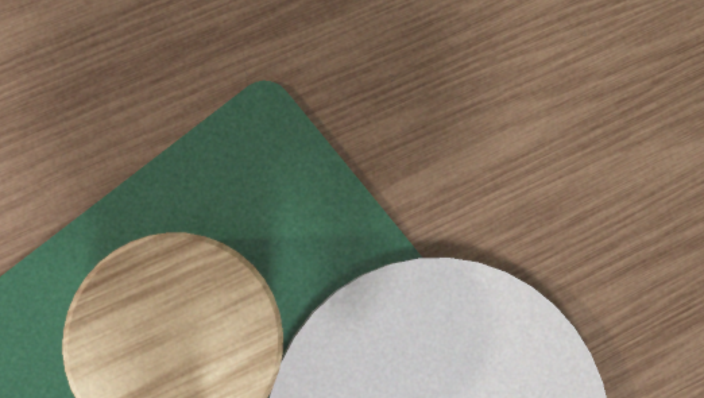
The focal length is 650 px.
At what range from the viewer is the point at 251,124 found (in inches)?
7.53

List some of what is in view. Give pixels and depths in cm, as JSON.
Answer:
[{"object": "cylinder", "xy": [173, 343], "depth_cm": 14.5}]

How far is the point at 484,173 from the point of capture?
0.678 ft

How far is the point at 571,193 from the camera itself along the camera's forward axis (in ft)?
0.695

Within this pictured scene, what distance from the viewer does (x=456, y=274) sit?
0.194 m

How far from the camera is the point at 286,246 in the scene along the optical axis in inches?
7.44

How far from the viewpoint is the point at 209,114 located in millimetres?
191

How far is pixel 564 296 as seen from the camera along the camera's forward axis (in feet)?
0.679

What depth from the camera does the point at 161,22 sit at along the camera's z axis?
19.1cm
